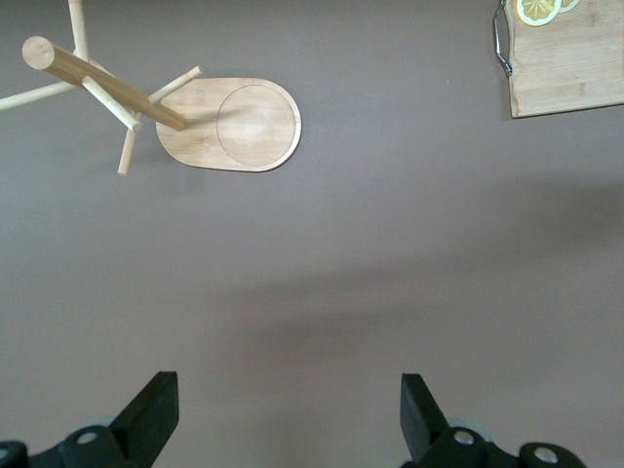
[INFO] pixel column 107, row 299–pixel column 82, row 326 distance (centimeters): 6.4
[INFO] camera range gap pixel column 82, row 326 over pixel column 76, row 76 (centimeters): 30.1
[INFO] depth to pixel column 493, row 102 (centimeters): 56.7
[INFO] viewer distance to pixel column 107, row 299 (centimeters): 61.4
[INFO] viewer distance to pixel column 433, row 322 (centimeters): 60.9
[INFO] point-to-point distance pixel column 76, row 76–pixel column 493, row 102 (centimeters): 53.8
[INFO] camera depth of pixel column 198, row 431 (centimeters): 63.9
